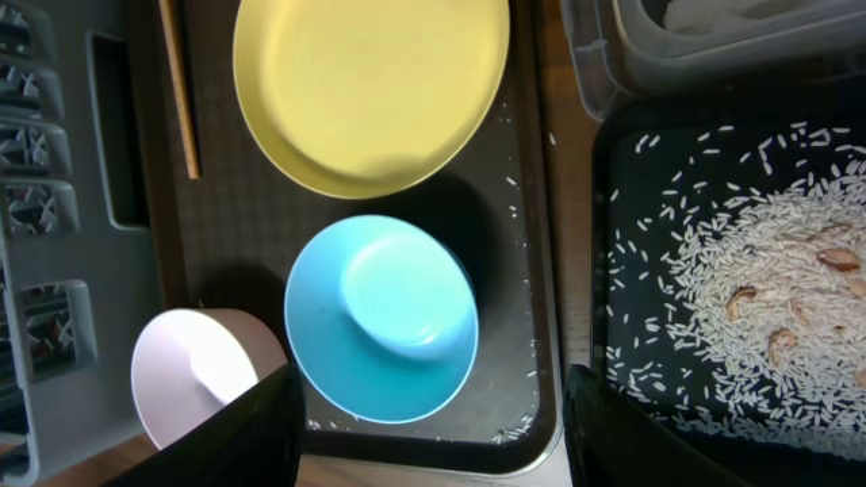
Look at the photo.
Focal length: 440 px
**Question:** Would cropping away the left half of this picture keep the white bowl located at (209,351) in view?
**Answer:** no

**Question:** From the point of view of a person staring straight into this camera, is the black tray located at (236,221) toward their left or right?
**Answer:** right

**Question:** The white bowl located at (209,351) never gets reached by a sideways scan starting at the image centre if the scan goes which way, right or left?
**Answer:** right

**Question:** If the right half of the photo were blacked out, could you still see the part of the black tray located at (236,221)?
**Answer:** yes

